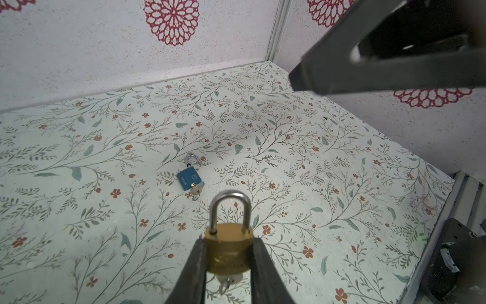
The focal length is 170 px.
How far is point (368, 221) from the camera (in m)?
0.34
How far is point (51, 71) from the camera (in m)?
0.43
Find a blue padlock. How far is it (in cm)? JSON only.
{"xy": [188, 176], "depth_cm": 33.3}
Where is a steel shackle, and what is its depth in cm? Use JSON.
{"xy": [213, 216], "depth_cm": 8.6}
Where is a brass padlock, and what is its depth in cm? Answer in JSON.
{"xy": [228, 239], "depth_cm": 8.2}
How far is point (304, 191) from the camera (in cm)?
36.2
